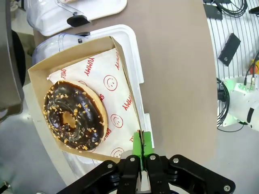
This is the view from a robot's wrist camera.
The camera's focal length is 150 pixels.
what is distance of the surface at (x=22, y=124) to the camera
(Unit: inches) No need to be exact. 62 in
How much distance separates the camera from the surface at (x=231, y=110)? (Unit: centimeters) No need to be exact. 56 cm
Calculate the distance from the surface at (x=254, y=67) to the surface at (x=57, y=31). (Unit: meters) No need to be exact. 0.80 m
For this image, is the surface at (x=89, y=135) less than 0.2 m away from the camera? Yep
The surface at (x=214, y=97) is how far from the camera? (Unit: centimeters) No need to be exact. 45 cm
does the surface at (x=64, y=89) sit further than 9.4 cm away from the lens Yep
